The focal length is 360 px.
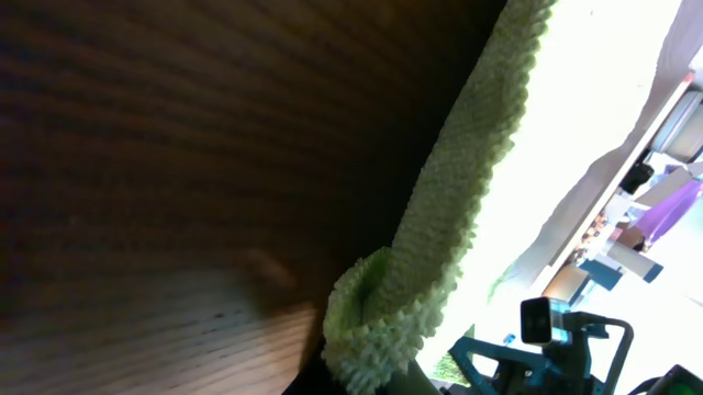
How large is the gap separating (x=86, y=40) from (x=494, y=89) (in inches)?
2.92

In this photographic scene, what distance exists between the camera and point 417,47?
0.234ft

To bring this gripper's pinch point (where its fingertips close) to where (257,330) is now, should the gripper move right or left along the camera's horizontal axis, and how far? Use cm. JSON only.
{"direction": "left", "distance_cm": 2.2}

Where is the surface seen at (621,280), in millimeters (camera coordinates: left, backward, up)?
(-1150, -1521, -353)

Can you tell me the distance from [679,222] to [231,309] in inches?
81.35

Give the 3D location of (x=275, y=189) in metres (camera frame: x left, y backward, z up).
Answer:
(0.014, -0.064, 0.002)

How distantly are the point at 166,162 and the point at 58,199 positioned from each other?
0.040 ft

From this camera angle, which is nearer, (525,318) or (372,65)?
(372,65)

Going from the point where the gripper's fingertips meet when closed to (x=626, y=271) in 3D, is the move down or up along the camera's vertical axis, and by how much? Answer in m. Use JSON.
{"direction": "down", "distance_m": 0.268}

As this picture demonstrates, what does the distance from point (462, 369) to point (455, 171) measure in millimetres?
252

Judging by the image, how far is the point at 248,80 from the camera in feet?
0.161

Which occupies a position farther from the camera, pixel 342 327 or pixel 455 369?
pixel 455 369

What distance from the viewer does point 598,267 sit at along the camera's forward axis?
1423mm

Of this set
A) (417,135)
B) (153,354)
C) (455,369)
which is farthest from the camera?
(455,369)

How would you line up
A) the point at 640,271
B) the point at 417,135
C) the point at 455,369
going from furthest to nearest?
the point at 640,271, the point at 455,369, the point at 417,135

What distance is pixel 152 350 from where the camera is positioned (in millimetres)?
61

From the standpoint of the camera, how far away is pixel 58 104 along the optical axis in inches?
1.41

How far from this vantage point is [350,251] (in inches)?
3.81

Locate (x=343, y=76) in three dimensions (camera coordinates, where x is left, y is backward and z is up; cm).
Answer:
(0.2, -6.1, 2.1)

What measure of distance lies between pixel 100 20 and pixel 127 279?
34 mm

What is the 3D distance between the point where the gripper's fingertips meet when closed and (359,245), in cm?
2.1

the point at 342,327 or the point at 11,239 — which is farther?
the point at 342,327

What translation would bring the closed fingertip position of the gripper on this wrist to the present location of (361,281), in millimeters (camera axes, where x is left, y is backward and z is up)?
(-3, 11, 14)

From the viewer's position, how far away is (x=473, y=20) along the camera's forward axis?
80 mm

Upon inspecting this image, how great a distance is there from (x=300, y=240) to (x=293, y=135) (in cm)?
2.7

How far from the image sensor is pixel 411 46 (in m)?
0.070

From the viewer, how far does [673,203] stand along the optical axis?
1.302 metres
